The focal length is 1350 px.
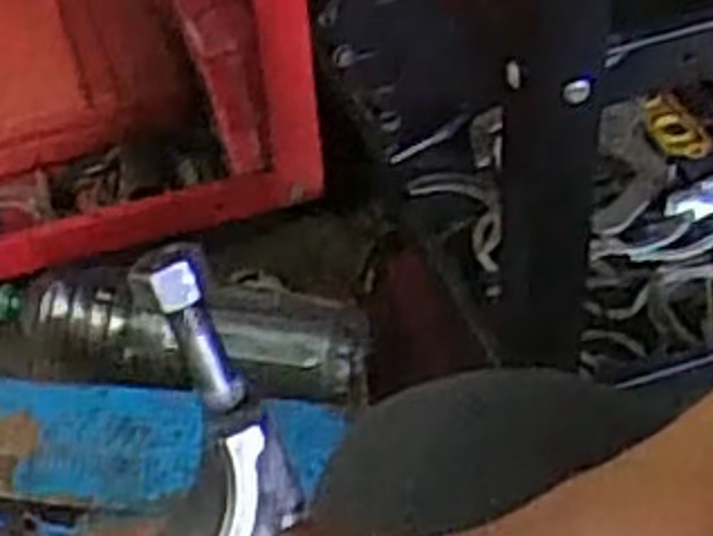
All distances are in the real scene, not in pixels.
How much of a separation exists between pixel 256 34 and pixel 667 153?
1.173 feet

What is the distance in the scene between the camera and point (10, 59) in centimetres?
119.6

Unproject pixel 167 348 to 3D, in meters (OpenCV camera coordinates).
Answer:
(-0.152, 0.065, 1.078)

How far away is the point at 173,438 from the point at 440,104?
0.41 meters

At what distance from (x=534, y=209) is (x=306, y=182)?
0.19m

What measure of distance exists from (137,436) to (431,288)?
0.855 ft

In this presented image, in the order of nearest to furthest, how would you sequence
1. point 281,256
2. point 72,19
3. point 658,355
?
point 658,355, point 281,256, point 72,19

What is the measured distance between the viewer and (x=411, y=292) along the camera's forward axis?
1.08 meters

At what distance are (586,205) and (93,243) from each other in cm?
40.4

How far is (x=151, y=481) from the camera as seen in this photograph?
3.297ft

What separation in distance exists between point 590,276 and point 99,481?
1.335 ft

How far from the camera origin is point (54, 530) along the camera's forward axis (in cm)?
98.1

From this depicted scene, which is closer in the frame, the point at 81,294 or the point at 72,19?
the point at 81,294

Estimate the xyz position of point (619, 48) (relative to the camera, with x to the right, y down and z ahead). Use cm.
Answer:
(14.3, -12.1, 75.0)

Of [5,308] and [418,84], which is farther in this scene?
[418,84]

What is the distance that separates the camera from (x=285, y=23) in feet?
3.45

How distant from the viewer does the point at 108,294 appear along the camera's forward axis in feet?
3.47

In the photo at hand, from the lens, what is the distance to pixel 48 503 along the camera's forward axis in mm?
979

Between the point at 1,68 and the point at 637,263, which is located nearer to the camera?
the point at 637,263

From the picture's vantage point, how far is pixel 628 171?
1.13 metres

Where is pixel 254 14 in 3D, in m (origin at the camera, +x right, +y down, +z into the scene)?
(-0.079, -0.197, 1.036)

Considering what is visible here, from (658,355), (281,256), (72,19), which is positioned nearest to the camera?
(658,355)

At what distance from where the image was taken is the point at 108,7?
125.1cm
